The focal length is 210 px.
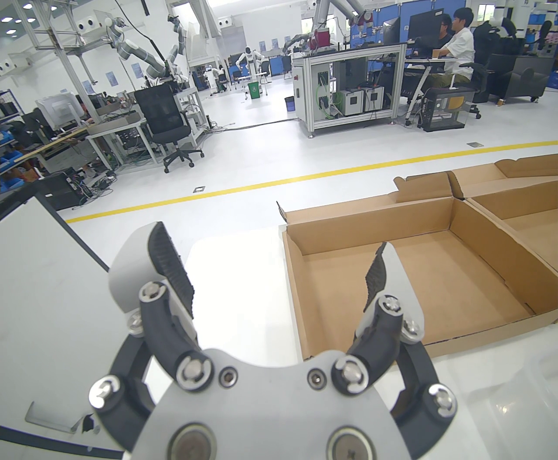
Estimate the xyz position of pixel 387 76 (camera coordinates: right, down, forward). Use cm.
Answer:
(166.6, -225.9, 285.9)

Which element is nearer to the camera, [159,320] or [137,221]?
[159,320]

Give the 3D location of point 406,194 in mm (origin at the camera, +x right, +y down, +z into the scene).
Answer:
(277, -81, 422)

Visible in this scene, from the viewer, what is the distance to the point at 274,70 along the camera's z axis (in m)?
5.364

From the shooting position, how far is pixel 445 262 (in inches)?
13.21

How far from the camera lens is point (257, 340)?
12.19 inches

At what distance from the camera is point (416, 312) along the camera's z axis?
8.4cm

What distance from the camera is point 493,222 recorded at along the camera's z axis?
0.296 metres

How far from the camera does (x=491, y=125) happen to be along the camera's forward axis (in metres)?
2.381

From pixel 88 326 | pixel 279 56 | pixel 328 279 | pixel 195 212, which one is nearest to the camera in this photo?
pixel 328 279

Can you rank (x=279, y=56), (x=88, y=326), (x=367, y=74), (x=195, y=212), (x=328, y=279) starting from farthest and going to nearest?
(x=279, y=56) > (x=367, y=74) > (x=195, y=212) > (x=88, y=326) > (x=328, y=279)

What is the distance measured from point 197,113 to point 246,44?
281.6 centimetres

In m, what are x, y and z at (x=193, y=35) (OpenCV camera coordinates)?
(-1.532, -3.864, 3.813)

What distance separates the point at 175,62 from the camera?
386.0cm

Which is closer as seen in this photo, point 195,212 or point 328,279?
point 328,279

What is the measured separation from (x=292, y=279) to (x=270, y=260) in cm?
14.3

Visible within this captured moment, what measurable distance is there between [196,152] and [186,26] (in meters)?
2.440

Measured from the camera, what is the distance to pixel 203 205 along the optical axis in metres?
2.101

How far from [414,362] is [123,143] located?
5.075 metres

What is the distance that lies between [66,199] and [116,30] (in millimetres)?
2467

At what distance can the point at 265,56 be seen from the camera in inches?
195.89

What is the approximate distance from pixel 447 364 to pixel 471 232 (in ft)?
0.763
